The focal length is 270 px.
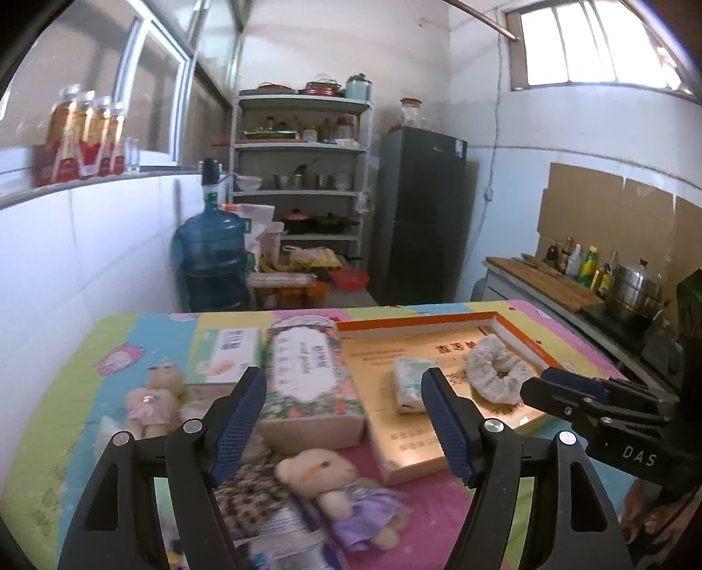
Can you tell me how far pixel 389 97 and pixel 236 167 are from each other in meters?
1.462

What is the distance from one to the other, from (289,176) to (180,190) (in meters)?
1.174

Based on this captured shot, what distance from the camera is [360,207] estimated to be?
74.72 inches

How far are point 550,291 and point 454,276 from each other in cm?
137.8

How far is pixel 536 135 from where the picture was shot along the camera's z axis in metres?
1.201

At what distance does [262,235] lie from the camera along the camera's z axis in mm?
1315

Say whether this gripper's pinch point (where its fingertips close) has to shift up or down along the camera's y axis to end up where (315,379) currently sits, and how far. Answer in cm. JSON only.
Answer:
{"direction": "down", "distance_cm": 3.4}

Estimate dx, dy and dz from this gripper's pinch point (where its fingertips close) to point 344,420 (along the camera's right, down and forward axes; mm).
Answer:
(-1, 60, 69)

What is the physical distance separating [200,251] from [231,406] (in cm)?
94.7

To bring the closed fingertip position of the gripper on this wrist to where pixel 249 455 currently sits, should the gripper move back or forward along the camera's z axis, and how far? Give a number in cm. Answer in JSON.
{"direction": "forward", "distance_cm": 4.5}

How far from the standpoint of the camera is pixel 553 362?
303 millimetres

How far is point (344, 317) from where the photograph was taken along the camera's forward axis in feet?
1.497

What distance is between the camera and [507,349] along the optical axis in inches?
14.74

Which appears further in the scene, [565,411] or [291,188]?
[291,188]

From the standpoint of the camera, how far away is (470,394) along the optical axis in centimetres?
28.4

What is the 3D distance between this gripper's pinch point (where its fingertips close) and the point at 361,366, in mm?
209

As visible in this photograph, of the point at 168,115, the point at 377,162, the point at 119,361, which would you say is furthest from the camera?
the point at 377,162

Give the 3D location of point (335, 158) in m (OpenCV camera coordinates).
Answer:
(-0.086, -1.174, 2.040)

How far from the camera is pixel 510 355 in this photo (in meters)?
0.306

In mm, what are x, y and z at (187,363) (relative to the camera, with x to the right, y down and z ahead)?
(-208, 84, 305)

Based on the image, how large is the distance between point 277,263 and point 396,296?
106.5 cm

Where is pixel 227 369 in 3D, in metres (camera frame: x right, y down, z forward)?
(-0.103, 0.060, 0.215)

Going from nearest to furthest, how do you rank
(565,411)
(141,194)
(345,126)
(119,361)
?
(565,411), (119,361), (141,194), (345,126)

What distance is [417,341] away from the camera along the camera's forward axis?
39.0 centimetres

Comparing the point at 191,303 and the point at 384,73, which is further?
the point at 384,73

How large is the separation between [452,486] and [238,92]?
2.185 meters

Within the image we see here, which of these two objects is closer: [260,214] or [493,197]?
[260,214]
